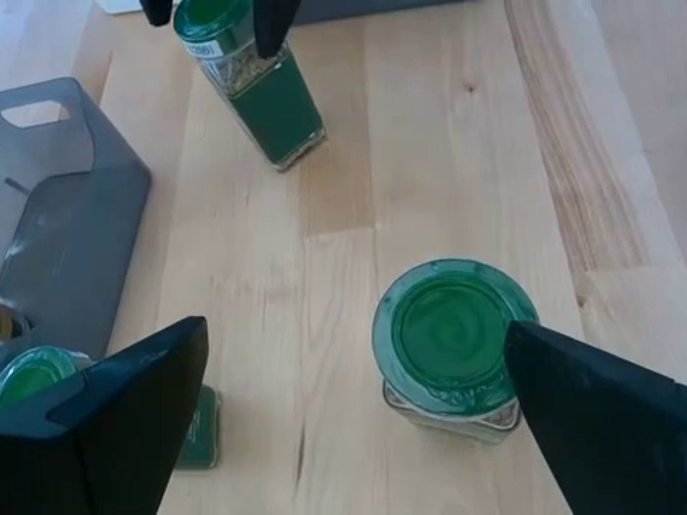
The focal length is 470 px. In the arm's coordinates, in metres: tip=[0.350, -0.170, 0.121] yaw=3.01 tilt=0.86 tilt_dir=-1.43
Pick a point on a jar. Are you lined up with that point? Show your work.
Jar: pixel (454, 341)
Where the gripper would land if lowered straight down: (405, 419)
Gap right in the image ≈ 0.025 m
Gap up in the image ≈ 0.004 m
Image right, in the arm's axes = (cos(yaw), sin(yaw)) = (cos(3.01), sin(3.01)) = (-0.991, 0.131)
Image up, in the arm's axes = (-sin(yaw), cos(yaw)) = (-0.131, -0.991)
Move = gap right × image right + gap up × image up = 0.025 × (-0.991, 0.131) + 0.004 × (-0.131, -0.991) = (-0.025, -0.001) m
Goal = tip + move = (0.350, -0.170) + (-0.025, -0.001) = (0.325, -0.171) m
Distance to move = √((-0.025)² + (-0.001)²) = 0.025 m
Lined up (within 0.02 m)? 0.025 ≥ 0.02, so no
